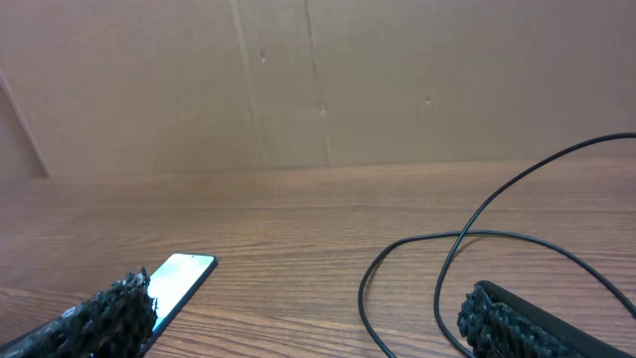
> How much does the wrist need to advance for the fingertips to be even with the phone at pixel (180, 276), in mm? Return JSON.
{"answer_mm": 238}
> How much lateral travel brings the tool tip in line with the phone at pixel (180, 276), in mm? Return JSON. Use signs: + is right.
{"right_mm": -169}
